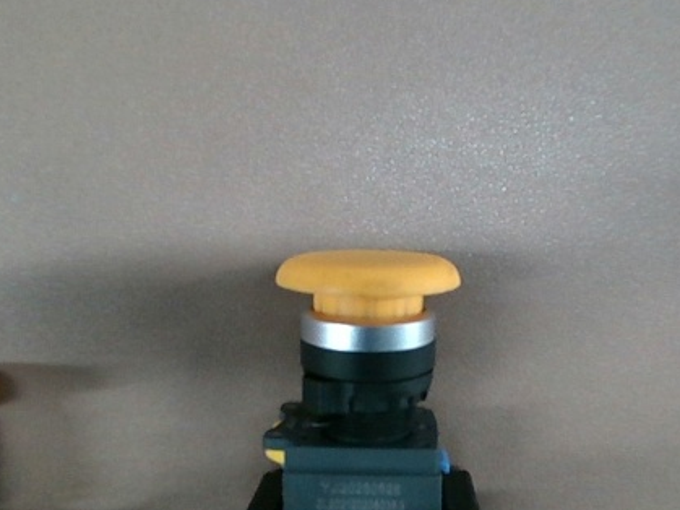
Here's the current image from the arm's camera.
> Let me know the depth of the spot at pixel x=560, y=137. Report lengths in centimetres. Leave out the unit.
14.9
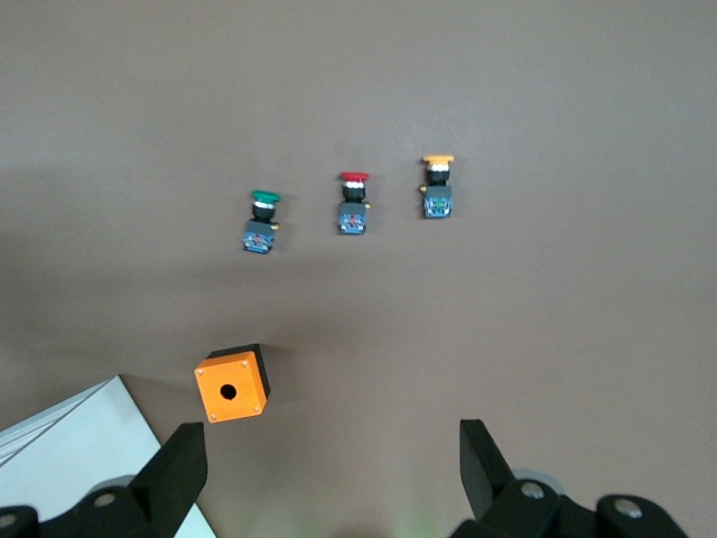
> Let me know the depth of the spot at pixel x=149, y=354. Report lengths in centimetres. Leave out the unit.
61.9
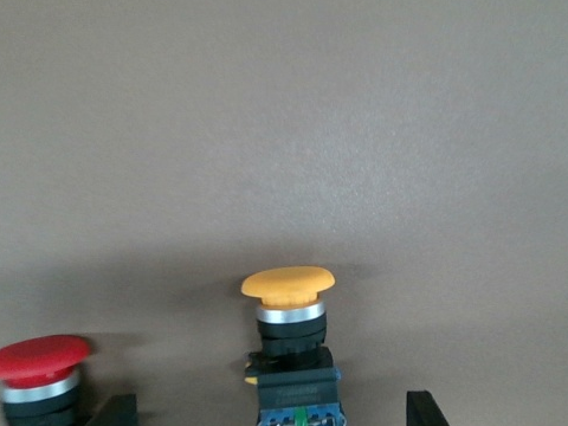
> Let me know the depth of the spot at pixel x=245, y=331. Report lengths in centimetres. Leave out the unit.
21.1
